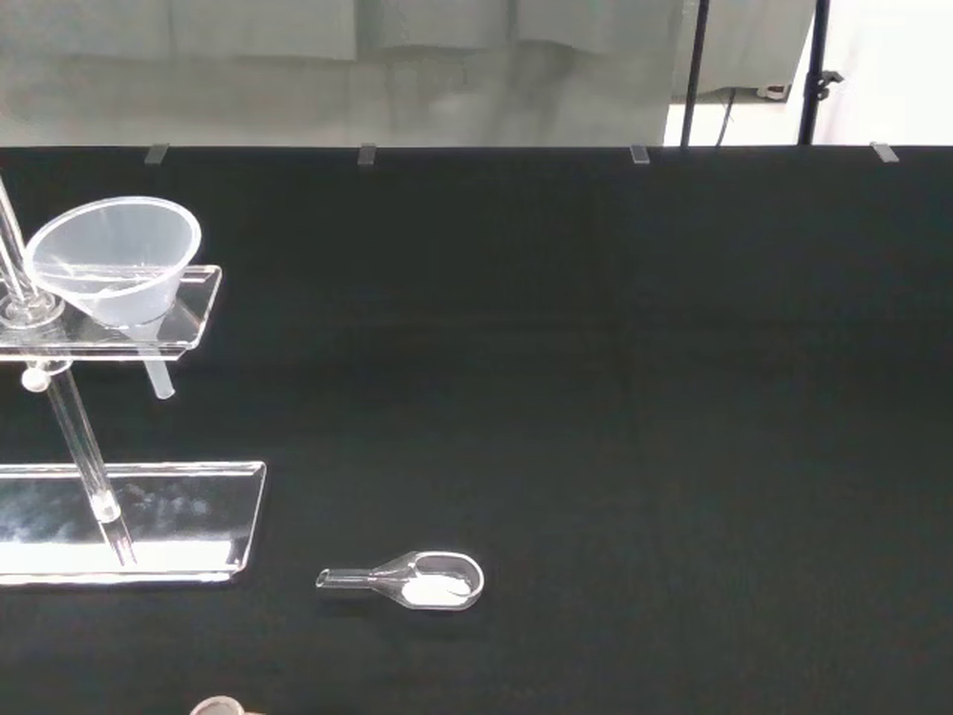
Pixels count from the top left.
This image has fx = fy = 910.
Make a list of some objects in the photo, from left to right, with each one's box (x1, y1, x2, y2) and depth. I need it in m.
- clear acrylic funnel stand: [0, 180, 265, 585]; 0.510 m
- white plastic funnel: [24, 197, 201, 399]; 0.517 m
- clear plastic scoop: [316, 551, 484, 611]; 0.589 m
- black metal stand: [798, 0, 843, 146]; 1.268 m

